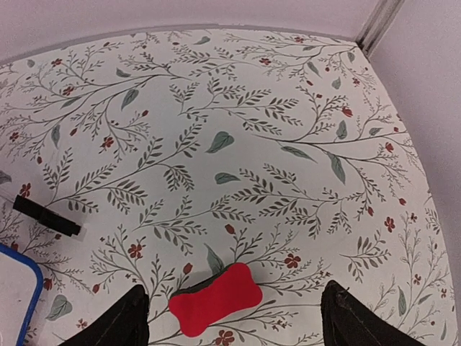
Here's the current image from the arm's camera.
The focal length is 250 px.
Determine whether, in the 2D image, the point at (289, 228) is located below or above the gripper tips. above
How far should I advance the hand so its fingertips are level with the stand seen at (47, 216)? 0.067 meters
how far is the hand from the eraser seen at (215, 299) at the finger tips 0.087 meters
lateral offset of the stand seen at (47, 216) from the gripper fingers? left 0.152 meters
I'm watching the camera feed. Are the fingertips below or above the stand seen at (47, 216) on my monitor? below
